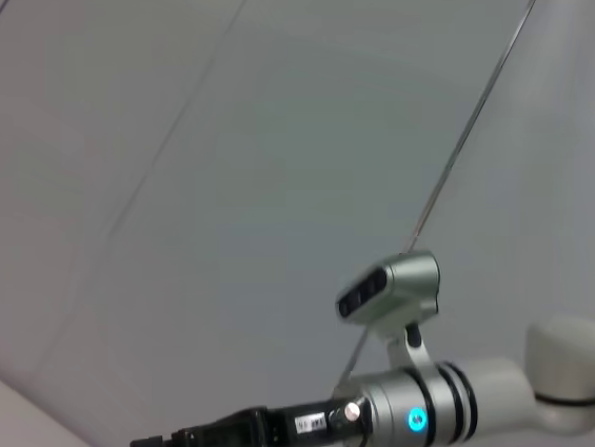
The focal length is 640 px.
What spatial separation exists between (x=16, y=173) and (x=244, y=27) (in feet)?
1.37

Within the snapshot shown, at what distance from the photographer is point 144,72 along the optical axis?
980 mm

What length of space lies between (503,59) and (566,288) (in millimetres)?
302

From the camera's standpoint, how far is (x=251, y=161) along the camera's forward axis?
2.938 feet

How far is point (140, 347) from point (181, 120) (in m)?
0.33

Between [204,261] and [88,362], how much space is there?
211 mm

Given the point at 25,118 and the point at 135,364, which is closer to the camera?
the point at 135,364

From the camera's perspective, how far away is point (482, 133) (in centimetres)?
82.1

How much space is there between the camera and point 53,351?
0.90 metres

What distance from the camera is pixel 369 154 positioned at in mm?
853

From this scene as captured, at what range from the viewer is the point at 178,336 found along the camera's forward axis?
33.64 inches

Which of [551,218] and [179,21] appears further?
[179,21]

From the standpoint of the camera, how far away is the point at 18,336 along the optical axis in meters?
0.92

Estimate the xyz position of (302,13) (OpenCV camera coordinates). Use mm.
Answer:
(7, -306, 938)

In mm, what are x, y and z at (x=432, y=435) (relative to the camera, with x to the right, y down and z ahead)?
(92, 145, 444)

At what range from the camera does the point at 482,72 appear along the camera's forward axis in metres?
0.84

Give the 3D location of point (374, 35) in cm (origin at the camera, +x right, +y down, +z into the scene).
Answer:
(10.6, -26.1, 89.8)

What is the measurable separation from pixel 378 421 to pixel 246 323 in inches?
16.58

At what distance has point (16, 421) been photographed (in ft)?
2.54

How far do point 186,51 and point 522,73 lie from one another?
479 millimetres
